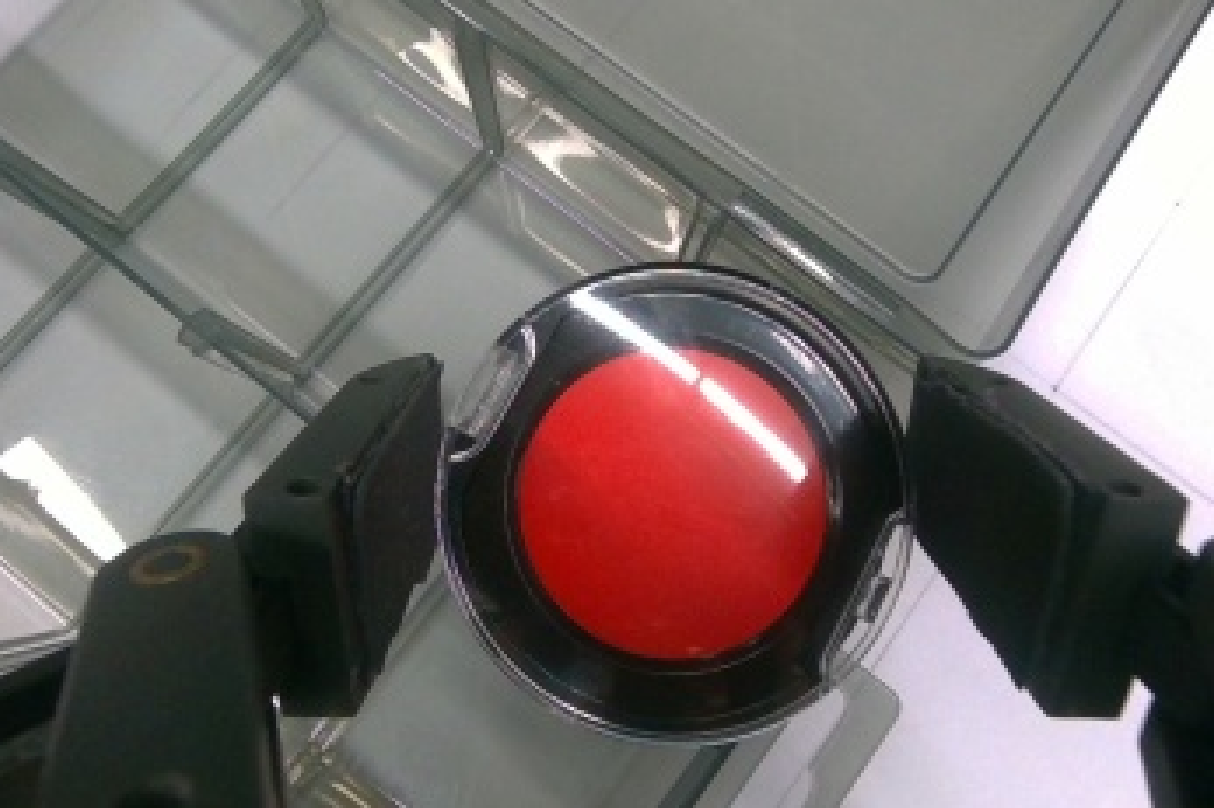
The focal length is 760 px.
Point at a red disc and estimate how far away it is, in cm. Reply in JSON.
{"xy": [669, 473], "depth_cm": 9.2}
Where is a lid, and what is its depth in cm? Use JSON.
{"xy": [900, 113], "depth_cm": 16.5}
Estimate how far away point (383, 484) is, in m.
0.078
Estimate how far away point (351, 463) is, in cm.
7.3
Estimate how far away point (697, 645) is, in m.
0.093
